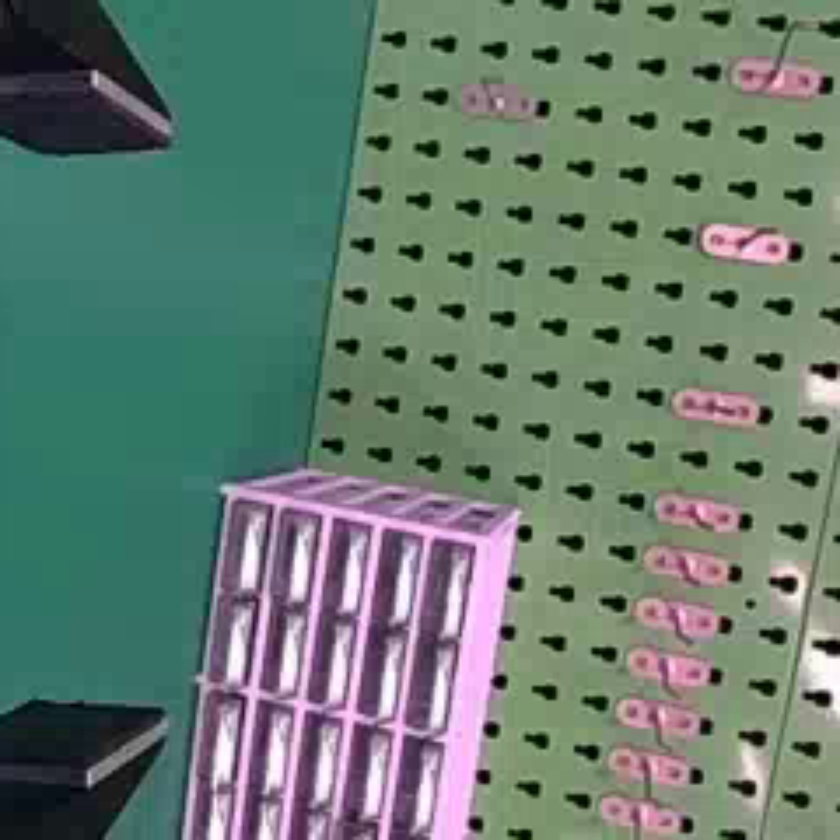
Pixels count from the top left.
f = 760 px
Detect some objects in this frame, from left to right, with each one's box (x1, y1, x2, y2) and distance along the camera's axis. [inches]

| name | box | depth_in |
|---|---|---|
| pink storage rack | [186, 469, 518, 840] | 23.4 |
| pink pegboard hook | [462, 80, 542, 122] | 28.0 |
| pink pegboard hook | [609, 746, 693, 788] | 28.5 |
| pink pegboard hook | [616, 696, 704, 746] | 28.2 |
| pink pegboard hook | [626, 648, 718, 693] | 28.0 |
| pink pegboard hook | [634, 598, 721, 640] | 27.9 |
| pink pegboard hook | [644, 546, 735, 588] | 27.7 |
| pink pegboard hook | [654, 494, 742, 532] | 27.7 |
| pink pegboard hook | [672, 388, 763, 427] | 27.5 |
| pink pegboard hook | [700, 224, 794, 266] | 26.7 |
| pink pegboard hook | [732, 56, 826, 102] | 26.6 |

